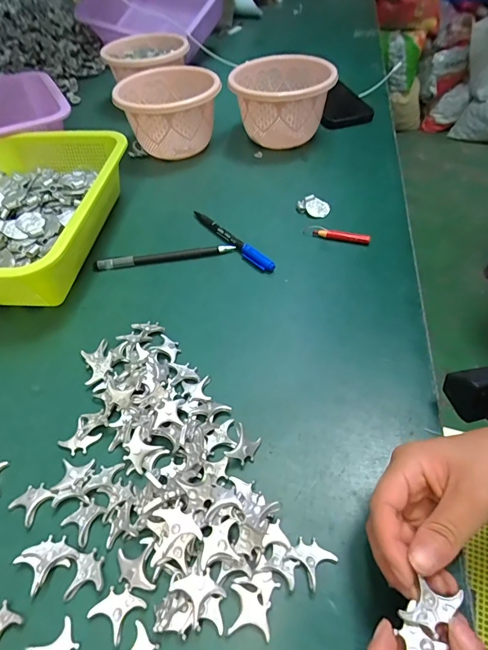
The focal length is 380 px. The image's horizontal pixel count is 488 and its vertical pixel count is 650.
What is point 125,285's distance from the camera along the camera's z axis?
1.319 feet

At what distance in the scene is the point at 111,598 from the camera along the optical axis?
0.751 feet

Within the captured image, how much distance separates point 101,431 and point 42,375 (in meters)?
0.087

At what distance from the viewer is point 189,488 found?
0.251 meters

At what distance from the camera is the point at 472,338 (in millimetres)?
1347

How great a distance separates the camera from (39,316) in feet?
1.262

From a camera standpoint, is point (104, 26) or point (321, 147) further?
point (104, 26)

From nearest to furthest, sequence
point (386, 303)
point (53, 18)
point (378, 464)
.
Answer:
1. point (378, 464)
2. point (386, 303)
3. point (53, 18)

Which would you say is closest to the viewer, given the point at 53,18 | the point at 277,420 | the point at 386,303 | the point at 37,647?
the point at 37,647

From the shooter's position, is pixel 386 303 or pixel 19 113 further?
pixel 19 113

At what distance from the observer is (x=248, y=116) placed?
531mm

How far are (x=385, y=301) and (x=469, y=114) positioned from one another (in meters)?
2.431

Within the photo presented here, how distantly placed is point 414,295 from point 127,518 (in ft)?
1.024

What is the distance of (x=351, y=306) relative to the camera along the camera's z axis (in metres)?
0.377

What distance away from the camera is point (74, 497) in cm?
26.9

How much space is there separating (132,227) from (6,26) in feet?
1.946

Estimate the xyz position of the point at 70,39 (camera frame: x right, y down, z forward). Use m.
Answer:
(-0.361, -0.593, 0.799)

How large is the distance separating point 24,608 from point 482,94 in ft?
8.979

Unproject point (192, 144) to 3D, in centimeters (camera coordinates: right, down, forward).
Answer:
(-7.3, -25.7, 54.5)

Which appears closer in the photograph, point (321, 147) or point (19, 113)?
point (321, 147)

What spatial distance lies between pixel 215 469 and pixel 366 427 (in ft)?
0.385

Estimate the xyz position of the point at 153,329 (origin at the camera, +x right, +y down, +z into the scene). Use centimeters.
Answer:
(-8.4, 0.4, 35.7)

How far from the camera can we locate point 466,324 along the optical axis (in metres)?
1.339
